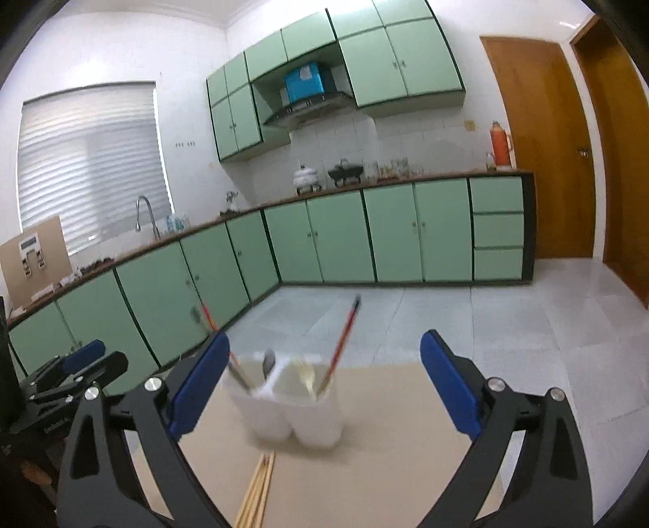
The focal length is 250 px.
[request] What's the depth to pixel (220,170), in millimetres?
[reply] about 2288 mm
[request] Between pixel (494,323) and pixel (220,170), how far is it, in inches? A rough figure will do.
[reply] about 105 in
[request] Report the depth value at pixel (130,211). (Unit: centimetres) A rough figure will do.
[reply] about 149 cm
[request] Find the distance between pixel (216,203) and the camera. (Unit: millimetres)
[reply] about 2273 mm
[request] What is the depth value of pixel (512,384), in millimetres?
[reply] about 721 mm
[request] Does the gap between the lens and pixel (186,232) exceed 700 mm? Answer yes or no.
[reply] yes
